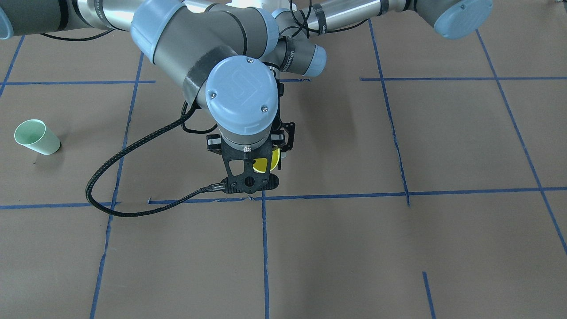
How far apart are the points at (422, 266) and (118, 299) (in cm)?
74.9
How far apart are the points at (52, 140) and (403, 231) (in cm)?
98.5
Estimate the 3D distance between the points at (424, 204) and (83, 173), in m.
0.945
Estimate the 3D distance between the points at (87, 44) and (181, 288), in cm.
85.7
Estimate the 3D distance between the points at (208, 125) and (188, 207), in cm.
25.6
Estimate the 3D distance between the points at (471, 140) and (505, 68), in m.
0.351
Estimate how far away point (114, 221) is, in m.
0.785
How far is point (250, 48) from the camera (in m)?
0.434
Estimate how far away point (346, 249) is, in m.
0.787
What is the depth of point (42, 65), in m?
0.979
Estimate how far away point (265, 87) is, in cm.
31.5
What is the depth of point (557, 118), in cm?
98.5
